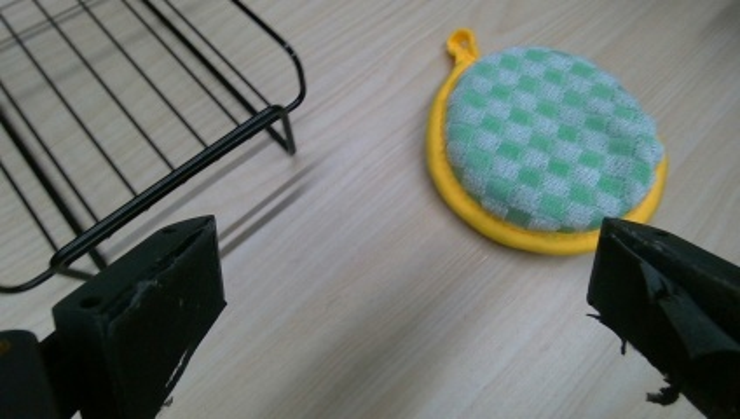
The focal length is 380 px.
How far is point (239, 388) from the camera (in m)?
0.163
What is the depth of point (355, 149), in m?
0.210
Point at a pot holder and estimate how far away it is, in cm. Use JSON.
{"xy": [548, 151], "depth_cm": 18.1}
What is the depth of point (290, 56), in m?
0.233
